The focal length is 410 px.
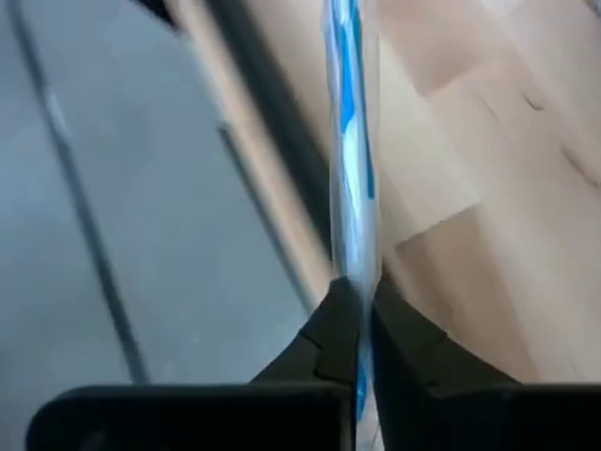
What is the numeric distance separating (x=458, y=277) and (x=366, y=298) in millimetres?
88

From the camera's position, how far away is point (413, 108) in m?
0.18

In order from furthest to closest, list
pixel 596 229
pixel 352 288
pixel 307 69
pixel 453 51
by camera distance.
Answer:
pixel 307 69 > pixel 453 51 > pixel 596 229 > pixel 352 288

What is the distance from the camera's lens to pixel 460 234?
0.17 metres

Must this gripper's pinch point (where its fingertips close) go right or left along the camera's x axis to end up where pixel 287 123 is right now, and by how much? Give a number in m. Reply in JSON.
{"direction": "left", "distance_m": 0.022}

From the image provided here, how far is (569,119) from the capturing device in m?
0.15

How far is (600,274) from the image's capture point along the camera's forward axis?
14.4 cm

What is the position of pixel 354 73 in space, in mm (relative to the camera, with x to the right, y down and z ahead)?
(16, -45, 120)

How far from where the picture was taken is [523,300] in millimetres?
155

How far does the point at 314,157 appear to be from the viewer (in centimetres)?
19.3

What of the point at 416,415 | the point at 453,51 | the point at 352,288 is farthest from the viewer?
the point at 453,51

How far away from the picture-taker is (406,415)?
66 mm

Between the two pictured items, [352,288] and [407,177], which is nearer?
[352,288]

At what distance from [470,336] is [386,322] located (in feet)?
0.34

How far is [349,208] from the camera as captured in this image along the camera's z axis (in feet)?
0.38

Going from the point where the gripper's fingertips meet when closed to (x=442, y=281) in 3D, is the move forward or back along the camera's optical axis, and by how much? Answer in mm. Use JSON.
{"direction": "forward", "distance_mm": 60}

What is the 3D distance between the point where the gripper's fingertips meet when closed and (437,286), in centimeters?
7.5

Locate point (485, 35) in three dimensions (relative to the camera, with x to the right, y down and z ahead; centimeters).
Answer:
(7.8, -8.0, 16.6)

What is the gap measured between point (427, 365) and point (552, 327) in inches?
4.63

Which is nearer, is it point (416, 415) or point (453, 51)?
point (416, 415)

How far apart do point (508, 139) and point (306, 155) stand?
8.8 cm

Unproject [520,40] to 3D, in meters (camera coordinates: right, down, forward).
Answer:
(0.090, -0.075, 0.160)

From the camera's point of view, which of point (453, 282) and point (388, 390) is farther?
point (453, 282)

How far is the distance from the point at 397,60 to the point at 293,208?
82mm

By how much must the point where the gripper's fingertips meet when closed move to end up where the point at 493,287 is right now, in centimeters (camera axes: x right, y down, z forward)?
(6.2, 0.5, 5.1)

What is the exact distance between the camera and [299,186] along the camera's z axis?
0.19 m

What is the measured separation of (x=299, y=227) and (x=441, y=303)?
2.83 inches
